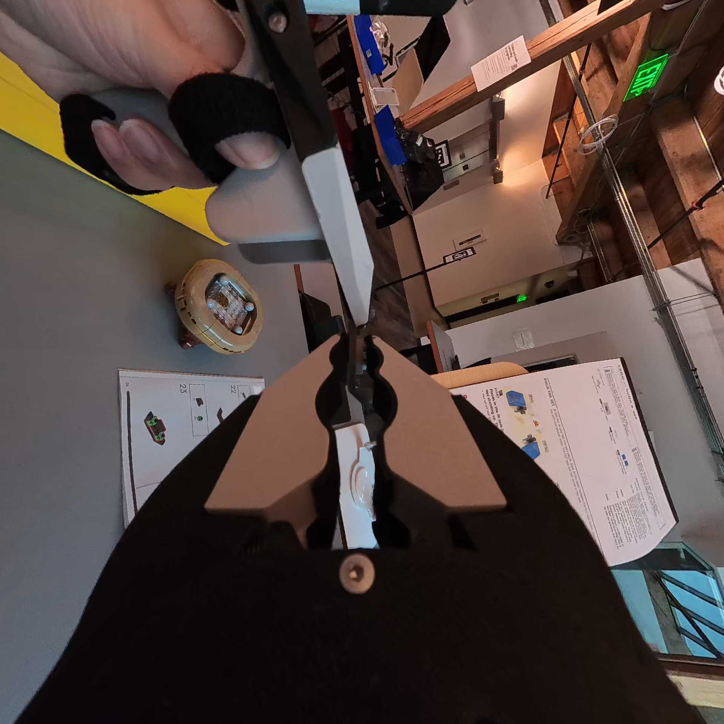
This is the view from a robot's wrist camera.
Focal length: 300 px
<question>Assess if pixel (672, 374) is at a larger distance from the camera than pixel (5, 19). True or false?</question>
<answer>true</answer>
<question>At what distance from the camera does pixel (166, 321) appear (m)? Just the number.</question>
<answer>0.31</answer>
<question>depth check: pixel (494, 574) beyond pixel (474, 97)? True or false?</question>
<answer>false</answer>
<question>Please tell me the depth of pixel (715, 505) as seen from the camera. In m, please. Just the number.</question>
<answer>3.32</answer>
